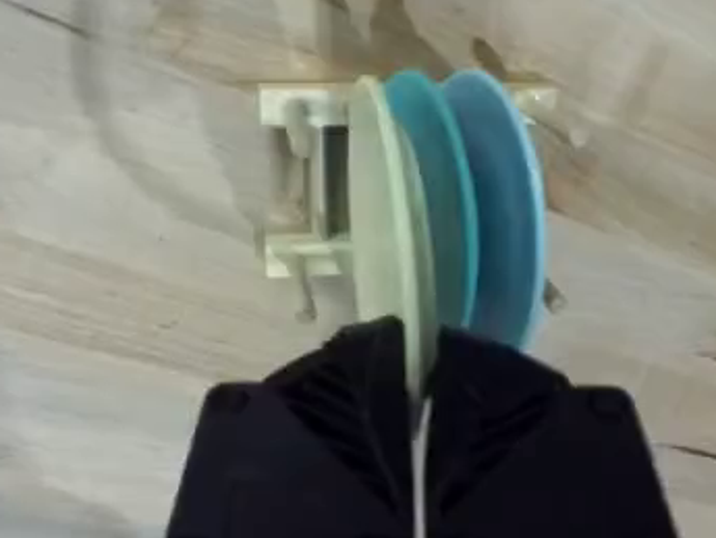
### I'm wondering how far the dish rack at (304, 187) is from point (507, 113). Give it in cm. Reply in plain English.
As the crow flies, point (507, 113) to the dish rack at (304, 187) is 12.0 centimeters.

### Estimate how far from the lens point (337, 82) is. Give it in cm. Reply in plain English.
Along the camera's viewing axis, point (337, 82) is 32.1 centimeters out.

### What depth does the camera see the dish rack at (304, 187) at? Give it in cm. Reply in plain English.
The z-distance from the camera to the dish rack at (304, 187) is 33.9 centimeters.

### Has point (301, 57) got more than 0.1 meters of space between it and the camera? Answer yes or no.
Yes.

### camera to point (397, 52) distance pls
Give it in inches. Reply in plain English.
The estimated depth of point (397, 52) from the camera is 12.6 inches.

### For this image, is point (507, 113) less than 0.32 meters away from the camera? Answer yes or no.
Yes.

